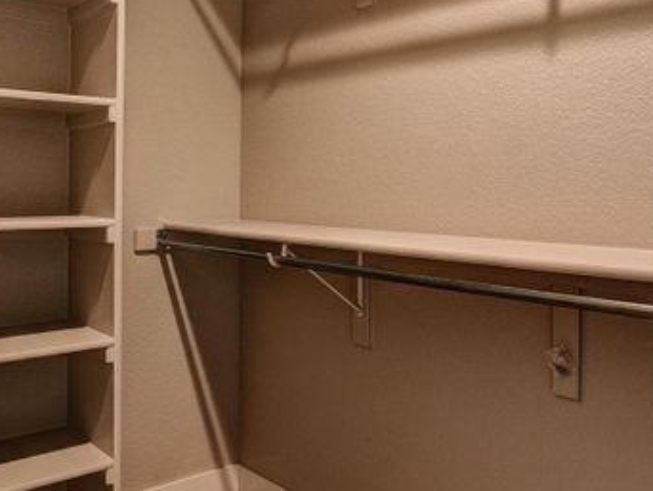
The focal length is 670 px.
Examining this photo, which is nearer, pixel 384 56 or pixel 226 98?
pixel 384 56

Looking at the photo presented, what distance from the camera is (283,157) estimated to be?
237cm

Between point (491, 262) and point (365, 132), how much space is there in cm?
87

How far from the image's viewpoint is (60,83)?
2.25 metres

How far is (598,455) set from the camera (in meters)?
1.40

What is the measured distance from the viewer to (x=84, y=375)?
225 centimetres

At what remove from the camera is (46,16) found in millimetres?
2213

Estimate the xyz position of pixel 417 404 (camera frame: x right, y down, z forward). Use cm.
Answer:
(26, 43, 187)

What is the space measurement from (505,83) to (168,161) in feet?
4.38

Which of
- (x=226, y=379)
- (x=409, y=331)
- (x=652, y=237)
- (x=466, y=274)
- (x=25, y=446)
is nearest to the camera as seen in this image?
(x=652, y=237)

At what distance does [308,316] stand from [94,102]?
91cm

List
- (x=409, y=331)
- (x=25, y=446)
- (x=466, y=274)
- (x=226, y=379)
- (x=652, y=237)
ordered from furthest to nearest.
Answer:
1. (x=226, y=379)
2. (x=25, y=446)
3. (x=409, y=331)
4. (x=466, y=274)
5. (x=652, y=237)

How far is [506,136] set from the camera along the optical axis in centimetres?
155

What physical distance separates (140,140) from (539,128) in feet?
4.75

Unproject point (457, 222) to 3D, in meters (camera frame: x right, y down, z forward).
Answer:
(0.35, -0.06, 1.71)

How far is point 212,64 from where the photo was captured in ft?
8.23

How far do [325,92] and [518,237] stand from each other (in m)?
0.89

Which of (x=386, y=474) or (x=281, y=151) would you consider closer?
(x=386, y=474)

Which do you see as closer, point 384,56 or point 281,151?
point 384,56

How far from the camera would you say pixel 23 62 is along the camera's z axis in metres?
2.19

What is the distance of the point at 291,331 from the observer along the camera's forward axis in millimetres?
2378

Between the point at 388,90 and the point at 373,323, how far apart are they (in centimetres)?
68

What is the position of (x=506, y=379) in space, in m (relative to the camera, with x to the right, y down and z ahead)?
(0.44, 0.32, 1.60)
